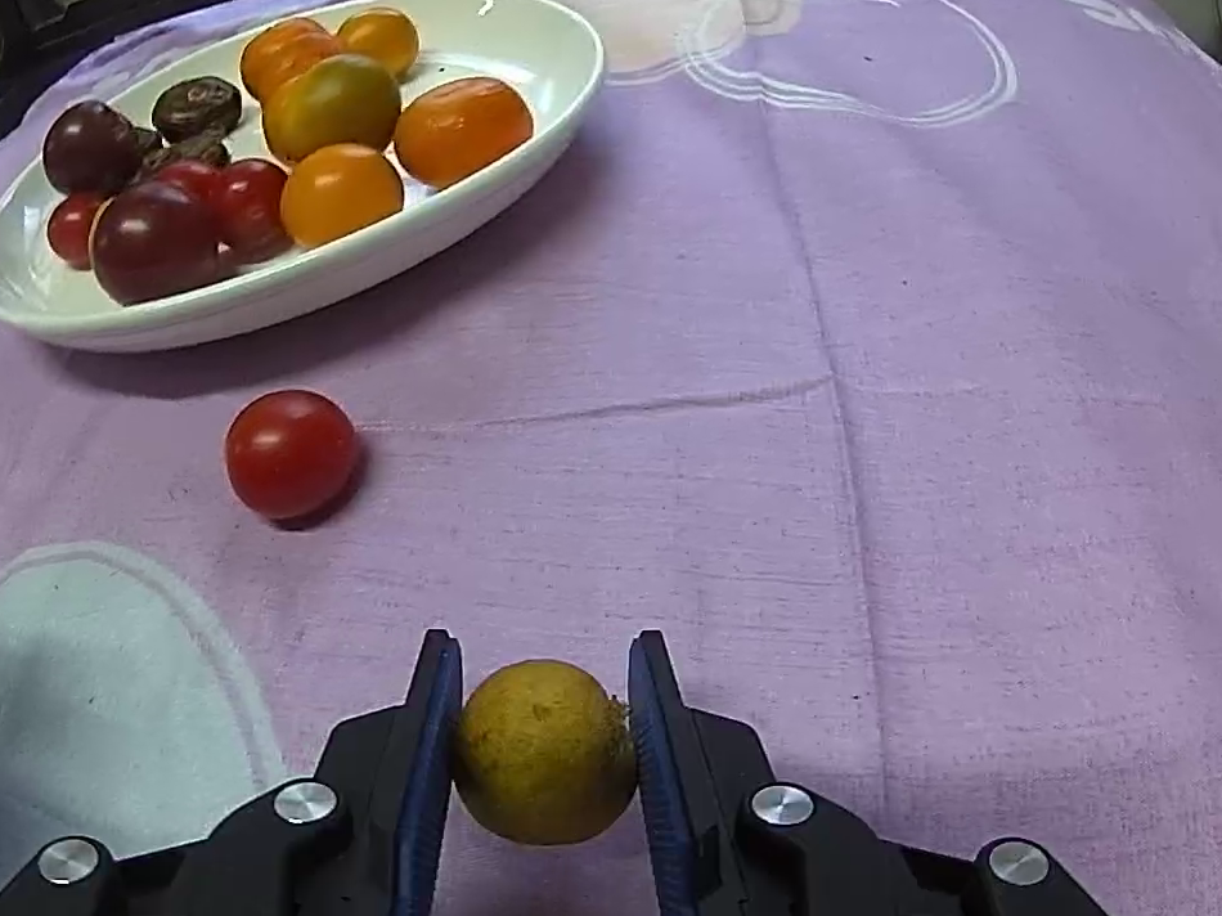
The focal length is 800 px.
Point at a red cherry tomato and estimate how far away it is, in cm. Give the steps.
Location: (295, 452)
Edges: (232, 486), (349, 421)
Size in pixels = sqrt((349 - 232)^2 + (486 - 421)^2) = 134 px
True size: about 3.1 cm
Depth = focal length * true size / size in pixels = 800 * 3.1 / 134 = 18.5 cm
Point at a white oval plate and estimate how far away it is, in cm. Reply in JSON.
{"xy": [538, 45], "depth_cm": 29.6}
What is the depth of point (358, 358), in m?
0.216
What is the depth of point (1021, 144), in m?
0.232
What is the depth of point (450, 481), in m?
0.185
